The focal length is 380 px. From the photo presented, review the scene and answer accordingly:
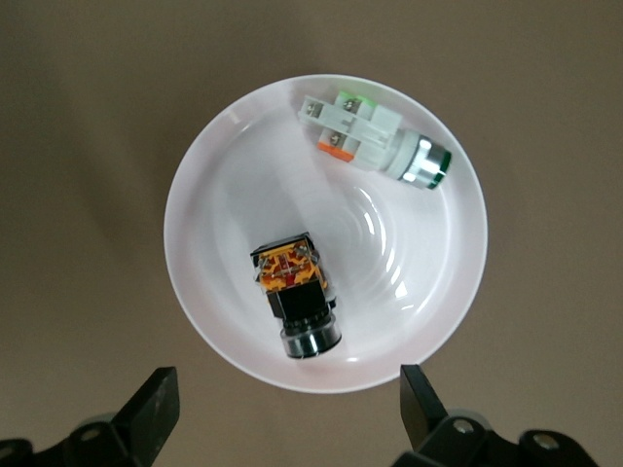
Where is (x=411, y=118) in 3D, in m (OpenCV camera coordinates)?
(0.053, -0.063, 0.203)

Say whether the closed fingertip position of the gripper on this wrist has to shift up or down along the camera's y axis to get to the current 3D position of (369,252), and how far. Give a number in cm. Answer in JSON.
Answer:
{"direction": "up", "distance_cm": 4.9}

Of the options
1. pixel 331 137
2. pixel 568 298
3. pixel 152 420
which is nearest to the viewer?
pixel 152 420

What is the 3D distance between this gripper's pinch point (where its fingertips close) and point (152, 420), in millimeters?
58

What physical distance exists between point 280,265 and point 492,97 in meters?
0.156

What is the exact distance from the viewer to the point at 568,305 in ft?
0.774

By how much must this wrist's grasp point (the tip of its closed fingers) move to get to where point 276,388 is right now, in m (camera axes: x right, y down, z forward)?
(-0.014, 0.043, 0.086)

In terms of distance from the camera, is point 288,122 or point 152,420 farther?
point 288,122

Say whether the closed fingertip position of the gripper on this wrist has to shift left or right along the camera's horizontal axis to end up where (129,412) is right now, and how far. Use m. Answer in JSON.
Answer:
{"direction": "left", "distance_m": 0.046}

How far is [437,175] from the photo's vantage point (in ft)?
0.640

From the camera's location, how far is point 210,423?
0.255 m

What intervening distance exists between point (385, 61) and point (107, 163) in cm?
17.8

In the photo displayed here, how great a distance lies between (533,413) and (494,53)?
0.230 meters

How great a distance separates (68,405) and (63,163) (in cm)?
16.3

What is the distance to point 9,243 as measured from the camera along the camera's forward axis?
0.239 m

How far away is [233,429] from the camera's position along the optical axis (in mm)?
256

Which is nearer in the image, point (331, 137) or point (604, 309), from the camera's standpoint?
point (331, 137)

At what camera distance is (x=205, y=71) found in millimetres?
219

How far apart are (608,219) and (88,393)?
0.354 meters

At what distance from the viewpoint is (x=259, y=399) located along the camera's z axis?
0.826 feet

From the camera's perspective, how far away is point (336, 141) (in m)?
0.190

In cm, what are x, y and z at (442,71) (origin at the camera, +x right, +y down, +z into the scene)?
(7.4, -9.5, 21.6)

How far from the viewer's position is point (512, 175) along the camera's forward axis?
22.4 cm

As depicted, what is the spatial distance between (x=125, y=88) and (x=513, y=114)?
23.0 cm

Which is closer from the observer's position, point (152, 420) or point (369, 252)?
point (152, 420)

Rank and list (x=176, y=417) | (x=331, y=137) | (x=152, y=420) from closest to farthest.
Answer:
(x=152, y=420) < (x=176, y=417) < (x=331, y=137)

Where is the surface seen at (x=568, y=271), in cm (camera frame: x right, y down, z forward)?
(15.8, 2.3, 23.3)
